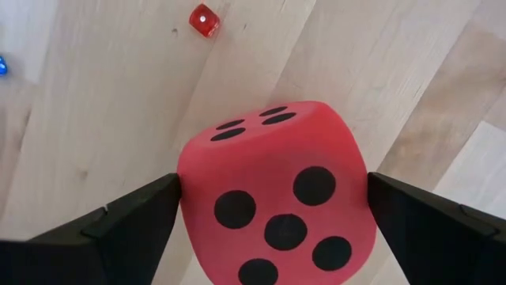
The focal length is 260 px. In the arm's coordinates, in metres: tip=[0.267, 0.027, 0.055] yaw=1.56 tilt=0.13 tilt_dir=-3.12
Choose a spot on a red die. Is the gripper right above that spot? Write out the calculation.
Red die: pixel (273, 194)
Where the gripper would land: (276, 184)
Error right in the picture ≈ -0.002 m
Error up in the picture ≈ 0.000 m
Picture right, in the arm's axes = (cos(yaw), sin(yaw)) = (cos(1.56), sin(1.56)) = (0.011, 1.000)
Picture up, in the arm's axes = (-sin(yaw), cos(yaw)) = (-1.000, 0.011)
Move = error right · picture right + error up · picture up = -0.002 · (0.011, 1.000) + 0.000 · (-1.000, 0.011) = (0.000, -0.002) m
New position = tip + move = (0.267, 0.027) + (0.000, -0.002) = (0.267, 0.025) m
Distance to move = √(0.000² + (-0.002)²) = 0.002 m
Lined up (within 0.02 m)? 0.002 < 0.02, so yes
